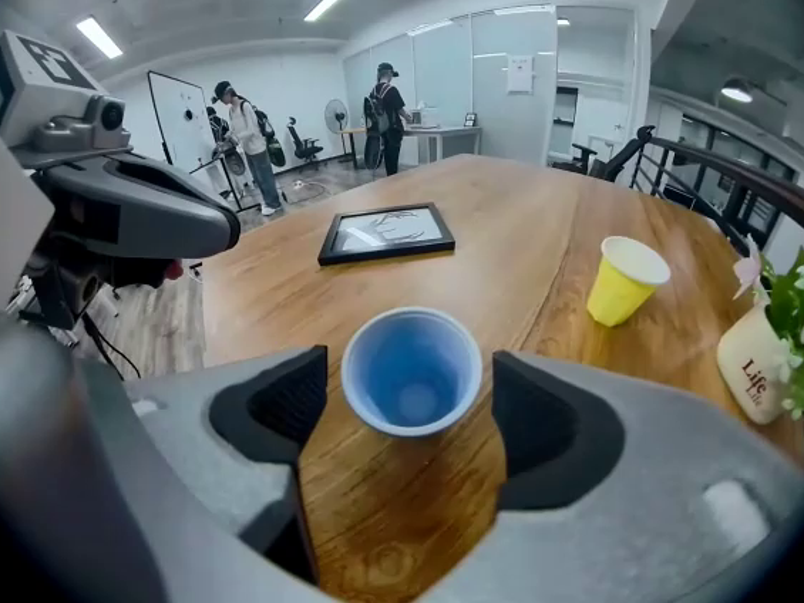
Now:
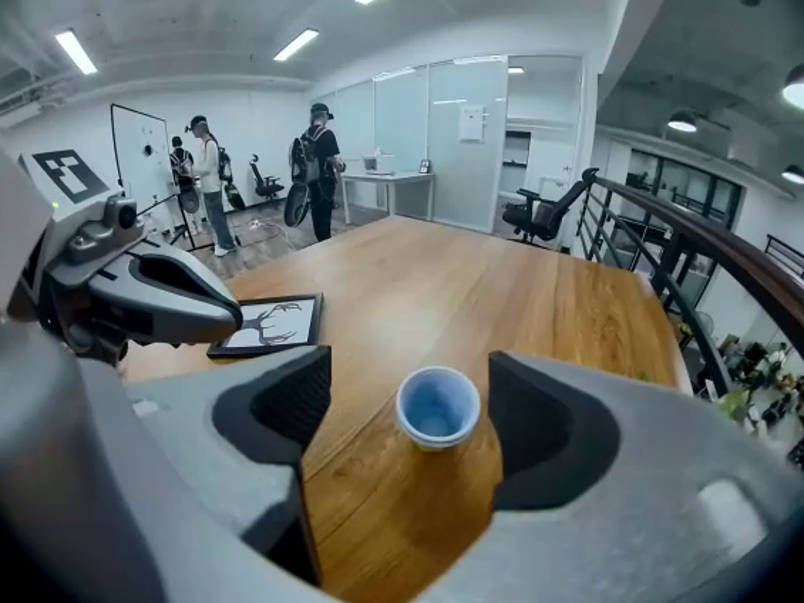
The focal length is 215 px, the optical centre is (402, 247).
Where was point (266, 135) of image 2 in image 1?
[301, 97]
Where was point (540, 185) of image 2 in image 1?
[588, 144]
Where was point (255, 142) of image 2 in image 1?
[291, 105]
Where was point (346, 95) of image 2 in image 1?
[381, 52]
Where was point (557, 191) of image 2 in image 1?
[606, 152]
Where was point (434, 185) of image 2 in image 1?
[481, 139]
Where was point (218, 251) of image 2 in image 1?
[265, 210]
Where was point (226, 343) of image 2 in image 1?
[341, 248]
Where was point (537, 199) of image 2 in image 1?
[593, 153]
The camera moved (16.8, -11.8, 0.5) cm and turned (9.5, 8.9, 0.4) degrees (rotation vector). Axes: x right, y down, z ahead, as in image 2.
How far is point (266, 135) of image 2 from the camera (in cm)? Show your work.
Same point in image 1: (301, 97)
Lens distortion: too large to triangulate
Estimated depth ≈ 417.3 cm
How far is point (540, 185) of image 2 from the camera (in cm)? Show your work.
Same point in image 1: (588, 144)
Lens distortion: too large to triangulate
Estimated depth ≈ 421.8 cm
